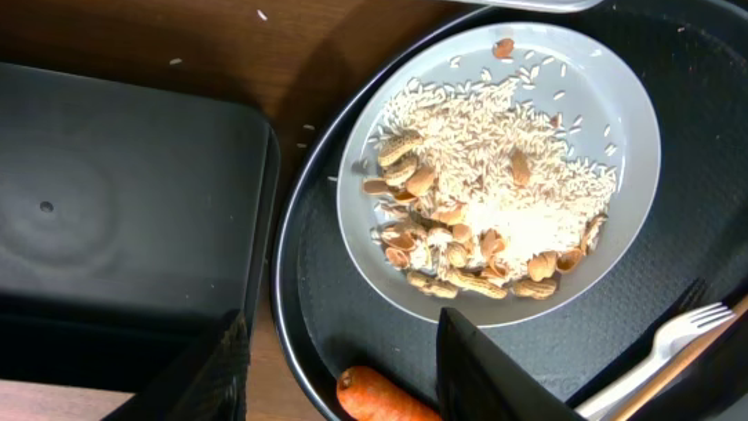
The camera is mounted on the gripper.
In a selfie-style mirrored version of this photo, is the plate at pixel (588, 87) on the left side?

Yes.

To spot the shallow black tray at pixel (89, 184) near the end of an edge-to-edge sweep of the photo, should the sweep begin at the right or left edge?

Right.

